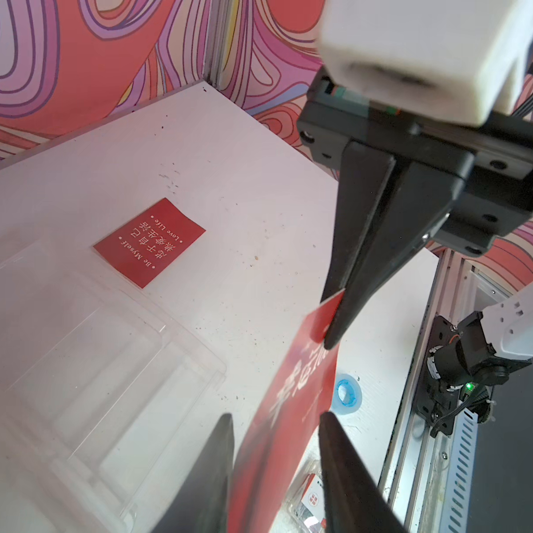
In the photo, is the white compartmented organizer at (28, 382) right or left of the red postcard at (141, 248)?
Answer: left
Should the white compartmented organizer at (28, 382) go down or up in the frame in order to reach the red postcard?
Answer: up
